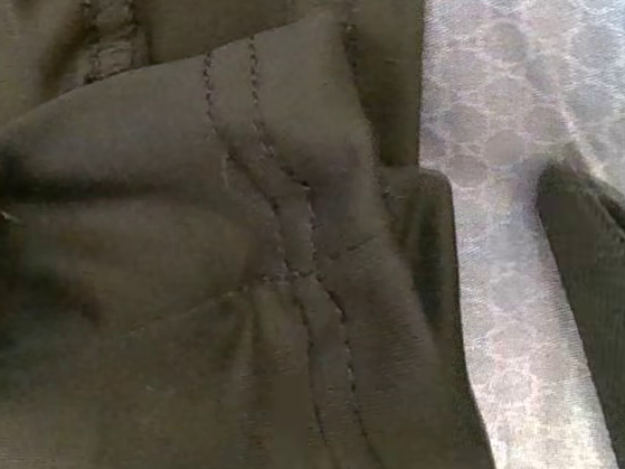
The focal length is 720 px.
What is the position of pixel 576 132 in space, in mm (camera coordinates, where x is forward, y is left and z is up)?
(108, -37, 15)

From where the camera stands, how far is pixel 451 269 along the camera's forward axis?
0.111 metres

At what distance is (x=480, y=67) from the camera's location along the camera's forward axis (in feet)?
0.349

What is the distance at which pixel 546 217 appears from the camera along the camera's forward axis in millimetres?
111

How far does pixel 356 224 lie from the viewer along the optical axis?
0.342 ft

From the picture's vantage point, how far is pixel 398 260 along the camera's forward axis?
10.5cm

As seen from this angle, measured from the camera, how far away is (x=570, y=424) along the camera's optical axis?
4.97 inches

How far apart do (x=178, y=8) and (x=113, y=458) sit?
0.069 m

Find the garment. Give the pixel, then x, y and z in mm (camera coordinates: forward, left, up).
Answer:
(212, 307), at (111, 16, -11)

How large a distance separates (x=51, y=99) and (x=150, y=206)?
0.88 inches

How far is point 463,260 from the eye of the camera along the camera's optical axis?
0.385 ft

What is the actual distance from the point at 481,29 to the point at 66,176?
63 mm

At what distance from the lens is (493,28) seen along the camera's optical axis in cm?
10.4

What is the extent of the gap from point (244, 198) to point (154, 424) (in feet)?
0.125

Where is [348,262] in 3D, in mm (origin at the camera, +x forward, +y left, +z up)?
(106, -5, -4)
